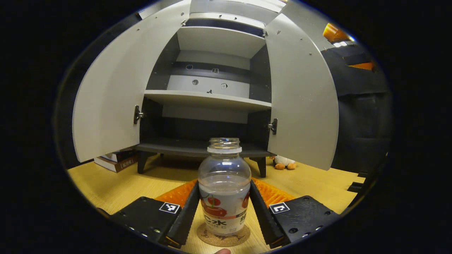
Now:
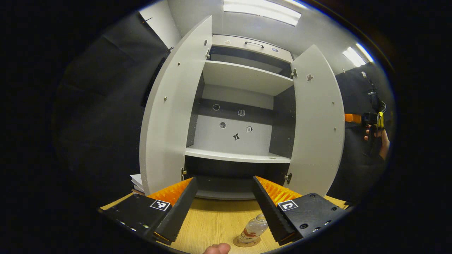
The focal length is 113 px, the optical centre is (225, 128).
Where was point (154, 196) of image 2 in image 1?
on the gripper
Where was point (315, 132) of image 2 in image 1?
[291, 67]
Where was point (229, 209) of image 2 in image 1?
hidden
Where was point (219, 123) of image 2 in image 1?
[191, 80]
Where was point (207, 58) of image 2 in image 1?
[183, 25]
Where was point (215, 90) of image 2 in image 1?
[190, 54]
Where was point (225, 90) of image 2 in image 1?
[200, 53]
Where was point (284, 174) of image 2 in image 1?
[267, 124]
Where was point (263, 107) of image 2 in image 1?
[239, 67]
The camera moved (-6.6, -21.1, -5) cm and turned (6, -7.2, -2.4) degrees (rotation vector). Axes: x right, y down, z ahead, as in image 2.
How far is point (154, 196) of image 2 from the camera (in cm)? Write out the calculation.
Match in image 1: it moves with the camera, so can't triangulate
Depth by eye ≈ 7.9 cm
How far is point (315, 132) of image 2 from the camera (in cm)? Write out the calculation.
Match in image 1: (291, 67)
Lens distortion: too large to triangulate
Depth by eye ≈ 31.5 cm
